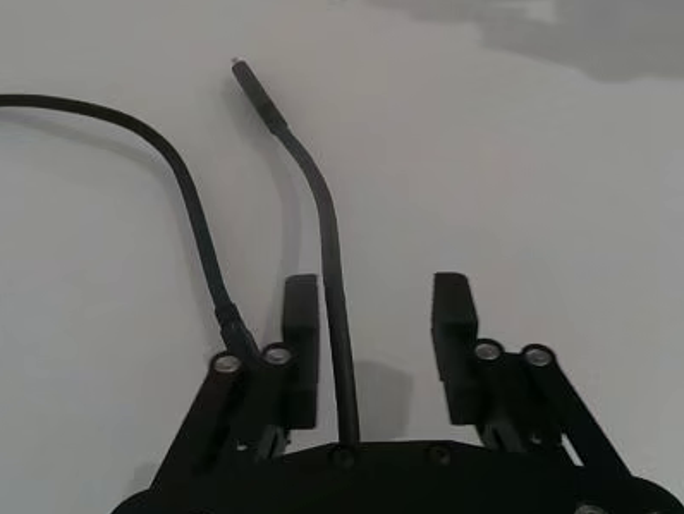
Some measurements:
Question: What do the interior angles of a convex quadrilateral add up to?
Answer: The interior angles of a convex quadrilateral add up to 360 degrees.

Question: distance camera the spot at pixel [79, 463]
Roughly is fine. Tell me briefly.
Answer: About 18cm.

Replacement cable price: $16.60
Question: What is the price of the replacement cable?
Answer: The replacement cable costs $16.60.

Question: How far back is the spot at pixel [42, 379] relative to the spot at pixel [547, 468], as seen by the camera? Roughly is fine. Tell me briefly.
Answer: Approximately 9cm.

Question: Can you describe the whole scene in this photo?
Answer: A black two-fingered gripper reaches in from the bottom of the photo with its jaws open. A black cable lies on a plain pale surface, with one stretch running up between the jaws to a connector end and another curving off to the left. There is a grey shadow in the upper right.

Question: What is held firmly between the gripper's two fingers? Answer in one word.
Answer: Nothing

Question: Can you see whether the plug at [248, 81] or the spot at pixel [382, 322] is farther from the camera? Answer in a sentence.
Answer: That would be the plug at [248, 81].

